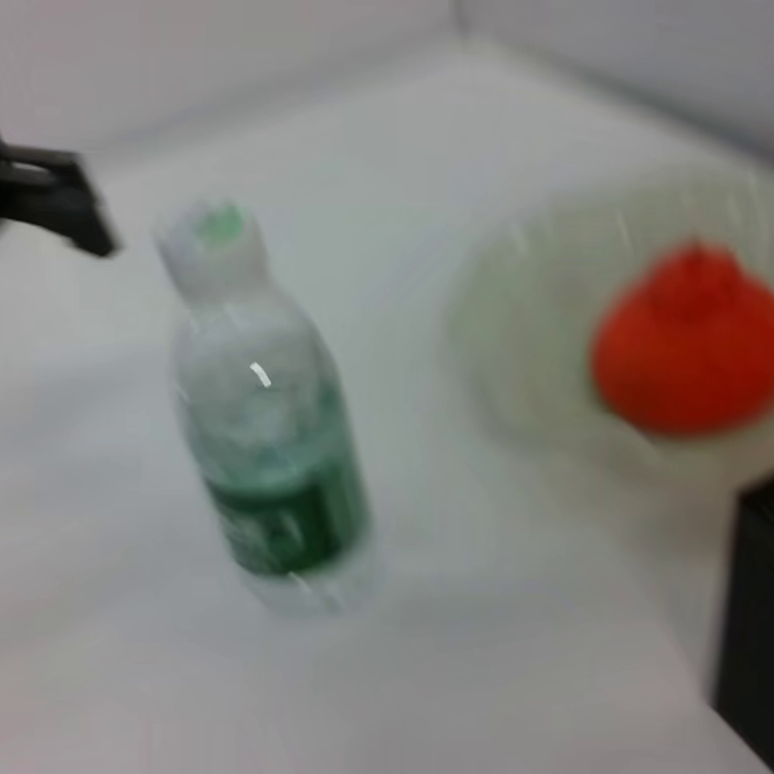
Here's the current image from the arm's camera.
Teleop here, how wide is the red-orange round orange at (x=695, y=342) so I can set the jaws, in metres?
The true width of the red-orange round orange at (x=695, y=342) is 0.080 metres.
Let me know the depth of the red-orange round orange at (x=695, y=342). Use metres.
The z-distance from the camera to the red-orange round orange at (x=695, y=342) is 0.405 metres.
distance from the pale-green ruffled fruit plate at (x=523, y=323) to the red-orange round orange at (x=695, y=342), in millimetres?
In the real scene, the pale-green ruffled fruit plate at (x=523, y=323) and the red-orange round orange at (x=695, y=342) are separated by 111 millimetres, point to point.
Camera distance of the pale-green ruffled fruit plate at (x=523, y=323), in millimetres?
The pale-green ruffled fruit plate at (x=523, y=323) lies at roughly 502 millimetres from the camera.
